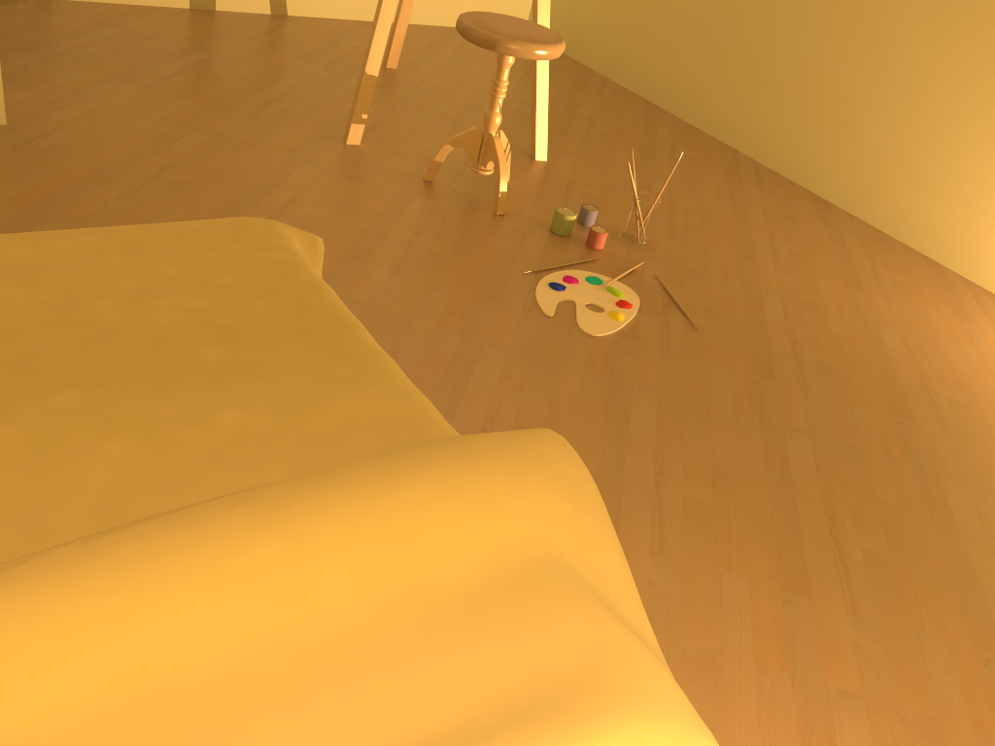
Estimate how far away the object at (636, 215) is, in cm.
288.4
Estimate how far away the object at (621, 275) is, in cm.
266.8
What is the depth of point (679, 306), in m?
2.597
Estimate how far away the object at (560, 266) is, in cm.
263.5
